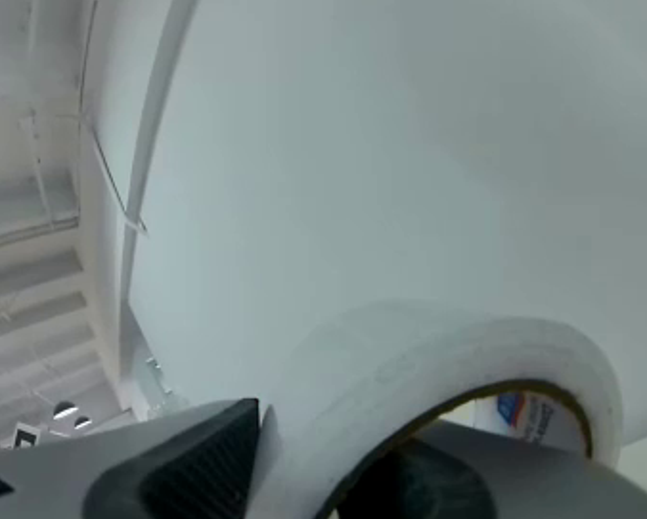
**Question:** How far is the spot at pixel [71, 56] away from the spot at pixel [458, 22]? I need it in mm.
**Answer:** 2211 mm

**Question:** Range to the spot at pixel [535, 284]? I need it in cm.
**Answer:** 38.2 cm

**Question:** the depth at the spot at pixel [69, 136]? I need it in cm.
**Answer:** 173.6 cm

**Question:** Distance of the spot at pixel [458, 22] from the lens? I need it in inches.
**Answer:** 13.4 in

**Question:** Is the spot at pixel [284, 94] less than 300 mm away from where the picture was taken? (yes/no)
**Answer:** No

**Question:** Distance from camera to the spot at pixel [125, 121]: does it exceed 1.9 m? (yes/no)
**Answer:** No

